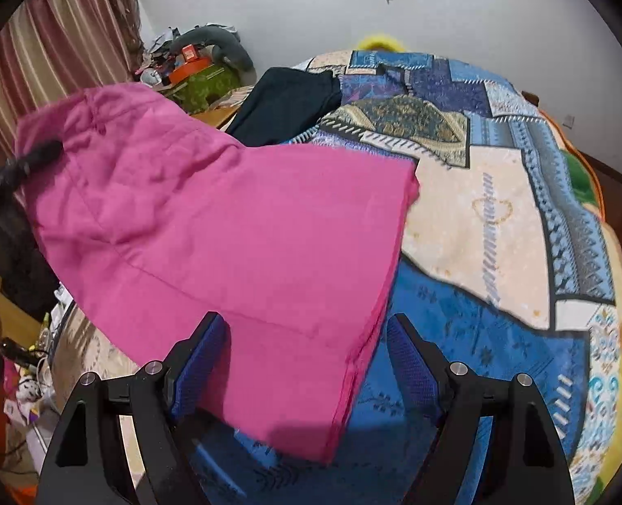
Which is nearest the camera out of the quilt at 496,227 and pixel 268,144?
quilt at 496,227

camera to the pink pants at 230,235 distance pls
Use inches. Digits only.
6.0

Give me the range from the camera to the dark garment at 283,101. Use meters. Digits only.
0.437

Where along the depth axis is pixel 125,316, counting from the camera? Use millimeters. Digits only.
114

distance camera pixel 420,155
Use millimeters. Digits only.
290

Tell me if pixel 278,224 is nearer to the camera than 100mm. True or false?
false

